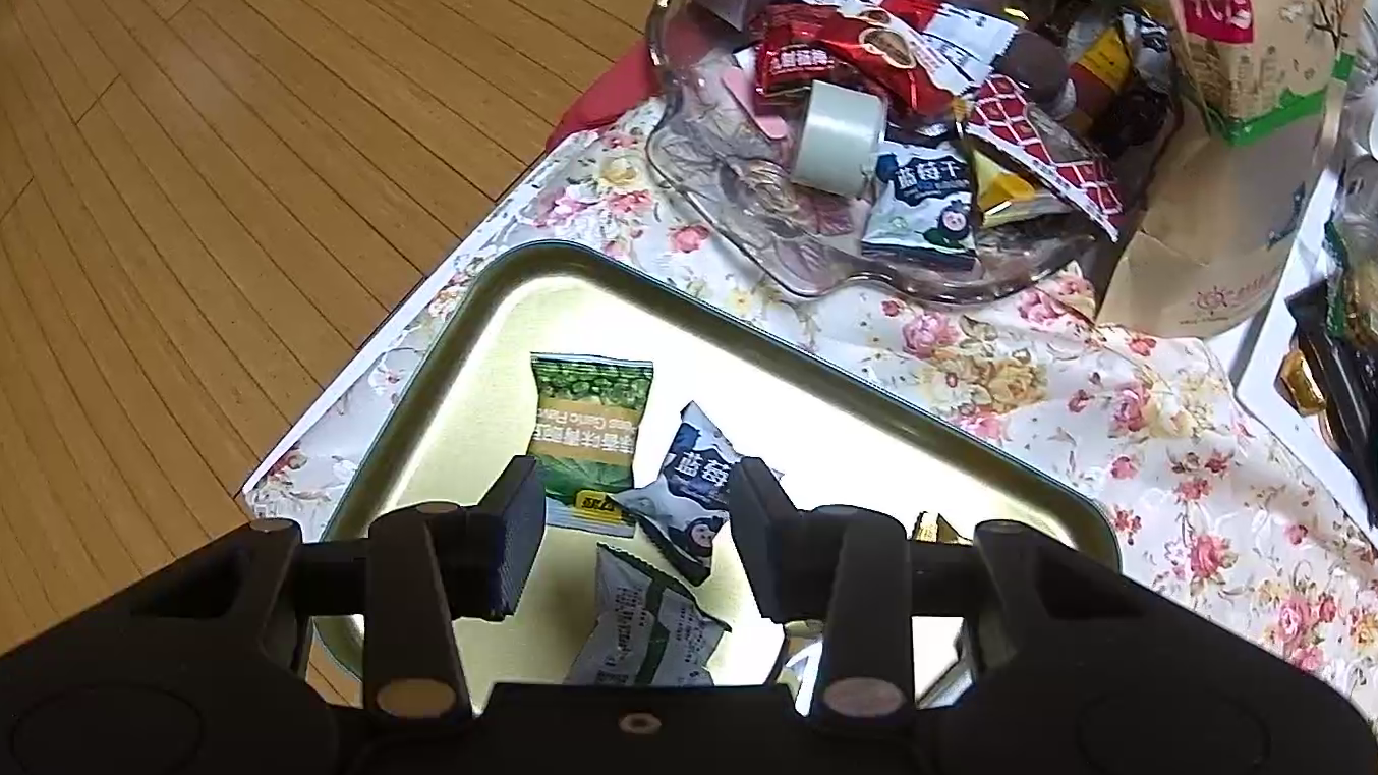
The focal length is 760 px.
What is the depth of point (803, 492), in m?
0.292
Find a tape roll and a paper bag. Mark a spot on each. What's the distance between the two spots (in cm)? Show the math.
Tape roll: pixel (840, 133), depth ≈ 29.3 cm
Paper bag: pixel (1247, 42), depth ≈ 18.8 cm
Difference in the image plane ≈ 13.1 cm
Depth difference = 29.3 - 18.8 = 10.5 cm
Distance = sqrt(difference in the image plane^2 + depth difference^2) = sqrt(13.1^2 + 10.5^2) = 16.8 cm
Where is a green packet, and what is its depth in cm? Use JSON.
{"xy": [590, 419], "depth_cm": 30.2}
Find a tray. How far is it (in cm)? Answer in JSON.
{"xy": [840, 388], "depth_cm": 29.7}
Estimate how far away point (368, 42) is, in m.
0.798
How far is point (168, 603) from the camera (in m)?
0.071
